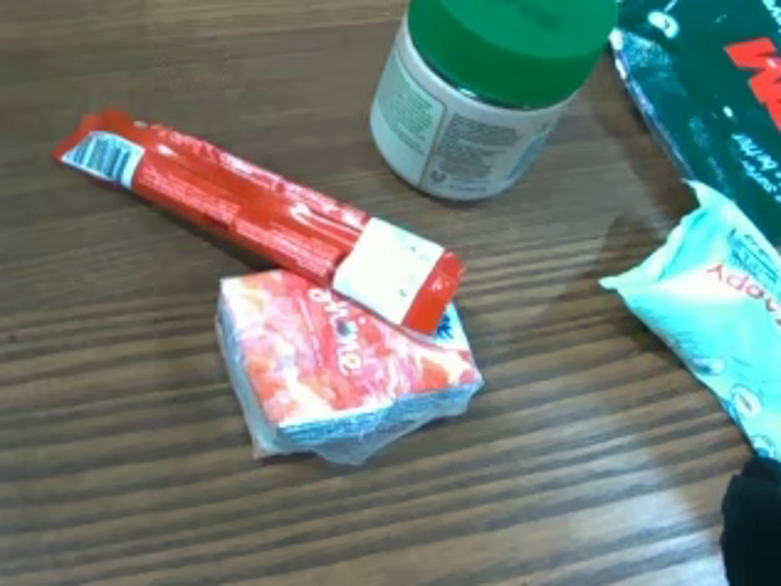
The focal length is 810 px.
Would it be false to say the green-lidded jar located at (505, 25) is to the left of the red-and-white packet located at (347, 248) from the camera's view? yes
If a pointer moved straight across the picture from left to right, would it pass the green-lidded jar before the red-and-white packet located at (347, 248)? no
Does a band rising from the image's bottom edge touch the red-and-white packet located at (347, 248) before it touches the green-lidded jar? yes
